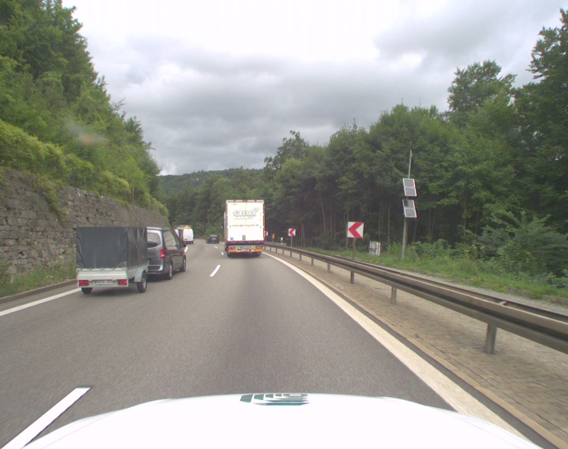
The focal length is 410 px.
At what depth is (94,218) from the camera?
20296 mm

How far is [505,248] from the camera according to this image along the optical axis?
2161 centimetres

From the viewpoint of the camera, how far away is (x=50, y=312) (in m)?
9.00

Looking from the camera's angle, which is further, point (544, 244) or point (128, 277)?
point (544, 244)

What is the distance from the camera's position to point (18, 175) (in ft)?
46.2

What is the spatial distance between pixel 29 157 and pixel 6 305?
300 inches

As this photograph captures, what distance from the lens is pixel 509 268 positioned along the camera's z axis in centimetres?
2066

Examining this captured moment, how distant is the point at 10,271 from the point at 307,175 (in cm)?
4349

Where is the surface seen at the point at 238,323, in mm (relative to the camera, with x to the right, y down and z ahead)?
(-822, 1737, 7220)

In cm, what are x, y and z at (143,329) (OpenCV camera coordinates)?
(-240, 176, 688)

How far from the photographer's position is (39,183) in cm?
1517

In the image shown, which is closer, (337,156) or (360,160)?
(360,160)

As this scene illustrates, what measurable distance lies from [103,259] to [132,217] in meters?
19.5

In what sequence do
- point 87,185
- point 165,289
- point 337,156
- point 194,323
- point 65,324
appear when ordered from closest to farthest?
point 194,323
point 65,324
point 165,289
point 87,185
point 337,156

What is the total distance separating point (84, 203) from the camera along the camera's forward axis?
1938 cm

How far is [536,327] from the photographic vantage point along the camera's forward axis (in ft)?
15.3

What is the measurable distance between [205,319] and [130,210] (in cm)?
2217

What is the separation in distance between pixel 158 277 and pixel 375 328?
832cm

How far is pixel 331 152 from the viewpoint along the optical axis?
157 feet

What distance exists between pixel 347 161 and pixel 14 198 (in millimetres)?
36171

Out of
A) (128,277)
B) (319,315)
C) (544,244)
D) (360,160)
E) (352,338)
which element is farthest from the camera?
(360,160)

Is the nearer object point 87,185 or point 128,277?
point 128,277

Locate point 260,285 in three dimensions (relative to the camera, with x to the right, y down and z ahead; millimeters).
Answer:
(-782, 1922, 13019)
